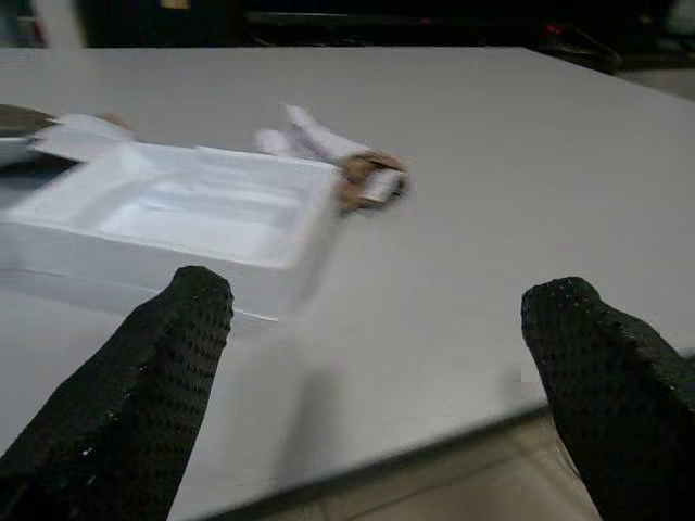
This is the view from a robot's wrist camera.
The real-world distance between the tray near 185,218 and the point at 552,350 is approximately 23 cm.
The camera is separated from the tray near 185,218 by 27 cm.
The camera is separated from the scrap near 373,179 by 31 cm.
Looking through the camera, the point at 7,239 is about 25 cm away.
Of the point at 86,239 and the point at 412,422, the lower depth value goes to the point at 412,422.
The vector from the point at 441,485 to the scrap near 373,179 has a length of 20 cm.
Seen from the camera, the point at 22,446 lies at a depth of 5 cm.
